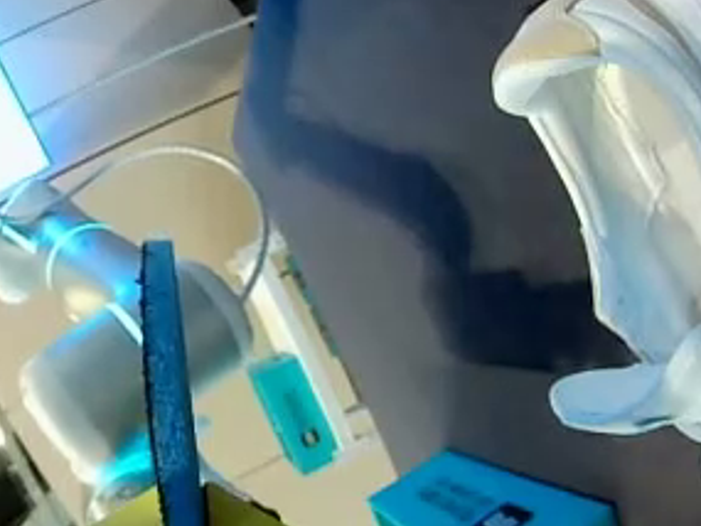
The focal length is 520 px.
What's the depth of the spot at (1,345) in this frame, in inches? 69.0 in
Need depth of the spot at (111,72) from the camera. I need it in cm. 206.0 cm
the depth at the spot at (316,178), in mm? 729 mm
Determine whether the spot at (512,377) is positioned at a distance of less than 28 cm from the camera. no
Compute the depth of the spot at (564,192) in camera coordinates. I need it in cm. 34.5 cm
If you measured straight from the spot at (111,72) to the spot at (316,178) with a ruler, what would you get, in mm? 1822 mm
